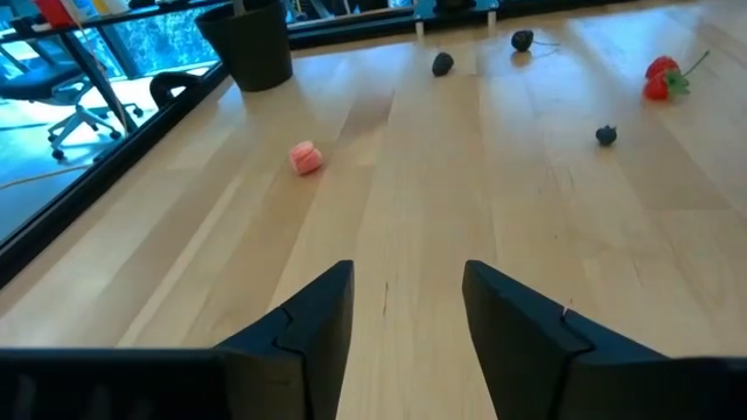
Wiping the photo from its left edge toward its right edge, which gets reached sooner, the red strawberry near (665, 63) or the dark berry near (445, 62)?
the dark berry
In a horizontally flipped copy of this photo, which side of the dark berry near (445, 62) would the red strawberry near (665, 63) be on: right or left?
left
